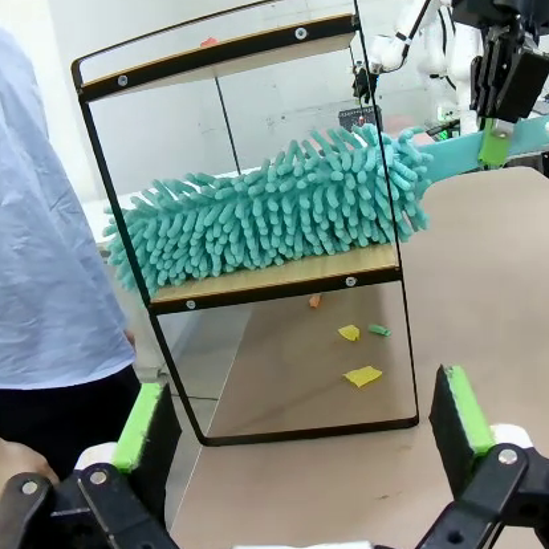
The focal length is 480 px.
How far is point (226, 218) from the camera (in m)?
0.39
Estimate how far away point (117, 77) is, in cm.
32.0
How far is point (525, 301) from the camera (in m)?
0.53
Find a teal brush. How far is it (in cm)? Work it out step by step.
Position in the image: (316, 200)
Edges: (130, 234), (481, 161)
Span in pixels = √((481 - 130)² + (234 - 161)²) = 359 px
True span ≈ 30.7 cm
Distance from the camera = focal length × true span / span in pixels = 480 × 30.7 / 359 = 41.0 cm
